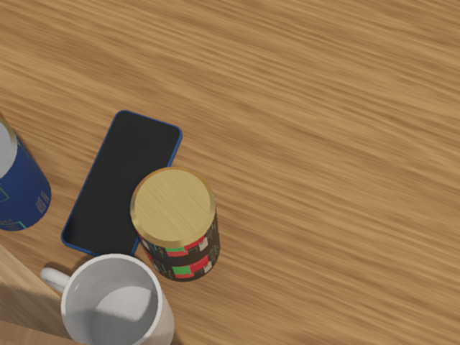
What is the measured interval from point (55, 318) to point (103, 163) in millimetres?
150

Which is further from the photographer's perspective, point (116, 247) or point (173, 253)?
point (116, 247)

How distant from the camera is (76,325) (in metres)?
0.597

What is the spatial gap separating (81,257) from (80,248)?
10mm

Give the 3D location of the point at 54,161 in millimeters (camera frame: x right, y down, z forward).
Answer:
(-169, -11, 722)

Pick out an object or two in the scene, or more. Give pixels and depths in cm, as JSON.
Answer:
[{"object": "can", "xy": [177, 223], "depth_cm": 56.9}]

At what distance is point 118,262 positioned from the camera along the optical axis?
1.942 ft

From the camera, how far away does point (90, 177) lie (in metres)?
0.707

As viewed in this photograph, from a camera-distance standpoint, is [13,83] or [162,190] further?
[13,83]

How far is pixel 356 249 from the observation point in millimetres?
685

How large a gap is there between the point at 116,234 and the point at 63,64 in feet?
0.636

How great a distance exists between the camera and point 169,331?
24.89 inches

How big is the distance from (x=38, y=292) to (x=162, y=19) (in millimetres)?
305

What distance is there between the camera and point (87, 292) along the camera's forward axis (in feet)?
2.029

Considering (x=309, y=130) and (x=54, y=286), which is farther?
(x=309, y=130)

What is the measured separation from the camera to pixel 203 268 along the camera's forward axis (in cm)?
65.0

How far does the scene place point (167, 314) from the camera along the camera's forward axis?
1.968 feet

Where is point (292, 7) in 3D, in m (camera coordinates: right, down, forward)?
(0.065, -0.172, 0.781)
